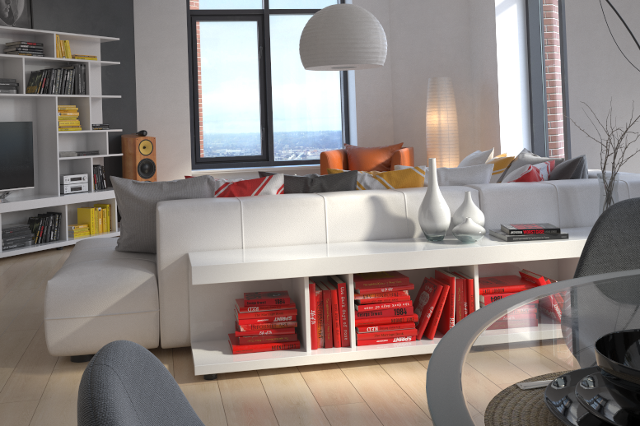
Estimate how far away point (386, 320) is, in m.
3.404
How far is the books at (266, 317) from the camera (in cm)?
337.2
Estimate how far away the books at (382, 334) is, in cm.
337.9
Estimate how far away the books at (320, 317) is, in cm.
335.5
